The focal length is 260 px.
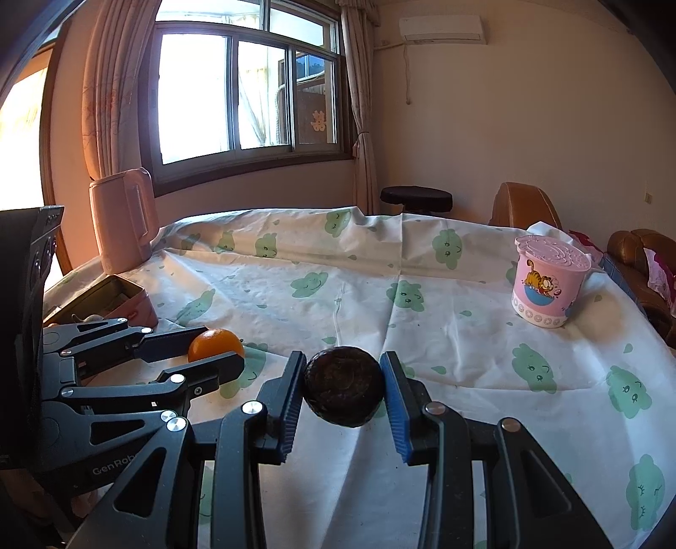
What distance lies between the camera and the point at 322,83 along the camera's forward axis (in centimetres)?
179.9

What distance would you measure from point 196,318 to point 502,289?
0.393m

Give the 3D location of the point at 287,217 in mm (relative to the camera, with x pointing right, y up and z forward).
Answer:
(-94, 128, 433)

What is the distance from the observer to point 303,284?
338 millimetres

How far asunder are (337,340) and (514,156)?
2.369m

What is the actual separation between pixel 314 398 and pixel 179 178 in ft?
4.642

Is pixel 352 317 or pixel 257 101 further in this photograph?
pixel 257 101

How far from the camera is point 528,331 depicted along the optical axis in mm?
231

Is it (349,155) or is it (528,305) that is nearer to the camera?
(528,305)

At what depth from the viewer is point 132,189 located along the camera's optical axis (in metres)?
0.384

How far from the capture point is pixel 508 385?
0.175 m

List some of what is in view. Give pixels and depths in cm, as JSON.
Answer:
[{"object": "dark wrinkled fruit", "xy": [343, 385], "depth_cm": 10.1}]

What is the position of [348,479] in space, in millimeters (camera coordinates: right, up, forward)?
(4, -112, 125)

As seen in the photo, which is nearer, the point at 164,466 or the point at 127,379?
the point at 164,466

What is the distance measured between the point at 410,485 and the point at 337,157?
7.512 ft

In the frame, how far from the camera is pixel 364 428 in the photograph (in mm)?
157

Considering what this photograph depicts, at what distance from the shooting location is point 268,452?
0.209 feet

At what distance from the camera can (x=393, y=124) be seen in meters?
2.111
